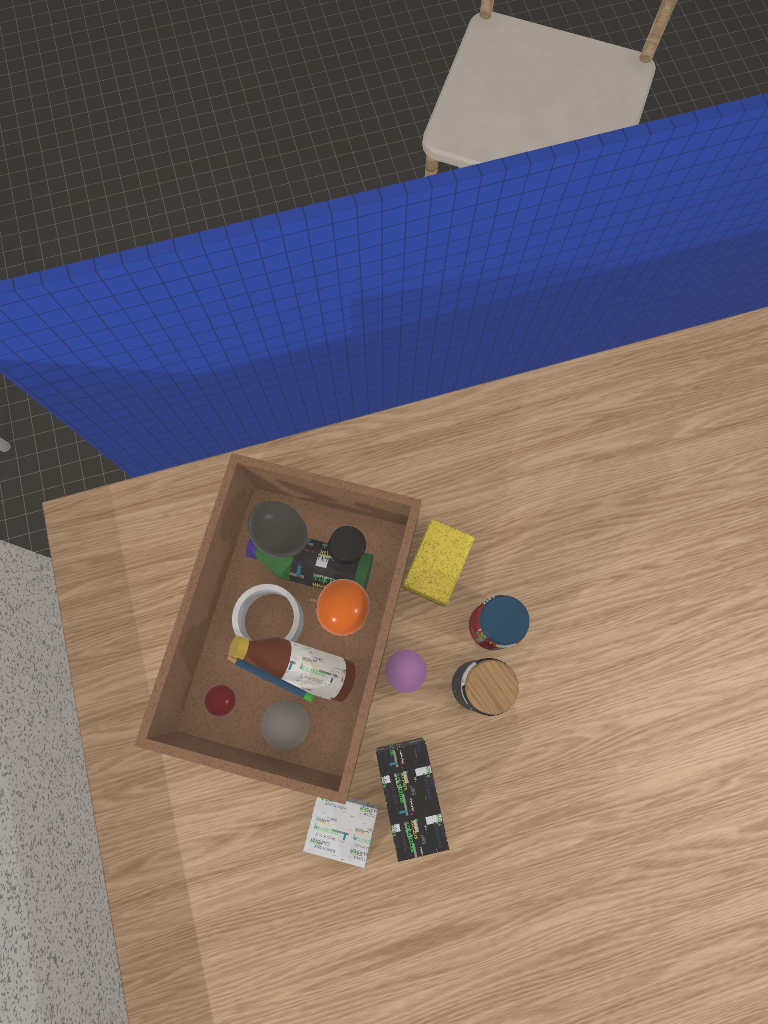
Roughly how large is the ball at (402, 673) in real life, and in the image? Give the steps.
True size: about 5.4 cm
Opposite edges: (391, 685), (420, 656)
Size in the image = sqrt((420 - 391)^2 + (685 - 656)^2) = 41 px
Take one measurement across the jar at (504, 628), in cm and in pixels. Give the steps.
True size: about 6.7 cm
Opposite edges: (480, 604), (518, 642)
Size in the image = sqrt((518 - 480)^2 + (642 - 604)^2) = 54 px
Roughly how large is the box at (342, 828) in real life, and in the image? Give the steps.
True size: about 8.1 cm
Opposite edges: (310, 821), (371, 836)
Size in the image = sqrt((371 - 310)^2 + (836 - 821)^2) = 63 px
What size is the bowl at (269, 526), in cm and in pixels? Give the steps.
True size: about 8.3 cm
Opposite edges: (249, 516), (305, 543)
Size in the image = sqrt((305 - 249)^2 + (543 - 516)^2) = 62 px
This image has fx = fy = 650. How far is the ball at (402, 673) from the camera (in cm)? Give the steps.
Distance from the camera = focal length * true size / size in the image = 650 * 5.4 / 41 = 85.6 cm
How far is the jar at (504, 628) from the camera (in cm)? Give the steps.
Distance from the camera = focal length * true size / size in the image = 650 * 6.7 / 54 = 80.6 cm
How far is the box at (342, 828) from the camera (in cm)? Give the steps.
Distance from the camera = focal length * true size / size in the image = 650 * 8.1 / 63 = 83.6 cm
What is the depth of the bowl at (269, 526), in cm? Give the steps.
Distance from the camera = focal length * true size / size in the image = 650 * 8.3 / 62 = 87.0 cm
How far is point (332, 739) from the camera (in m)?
0.889
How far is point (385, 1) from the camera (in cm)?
211.7
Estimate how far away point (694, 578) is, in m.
0.946
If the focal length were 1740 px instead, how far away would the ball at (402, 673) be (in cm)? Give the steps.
Distance from the camera = focal length * true size / size in the image = 1740 * 5.4 / 41 = 229.2 cm
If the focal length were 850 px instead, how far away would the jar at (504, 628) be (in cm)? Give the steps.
Distance from the camera = focal length * true size / size in the image = 850 * 6.7 / 54 = 105.5 cm
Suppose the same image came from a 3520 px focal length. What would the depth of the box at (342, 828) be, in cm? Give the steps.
Distance from the camera = focal length * true size / size in the image = 3520 * 8.1 / 63 = 452.6 cm
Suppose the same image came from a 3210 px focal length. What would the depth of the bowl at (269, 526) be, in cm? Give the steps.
Distance from the camera = focal length * true size / size in the image = 3210 * 8.3 / 62 = 429.7 cm
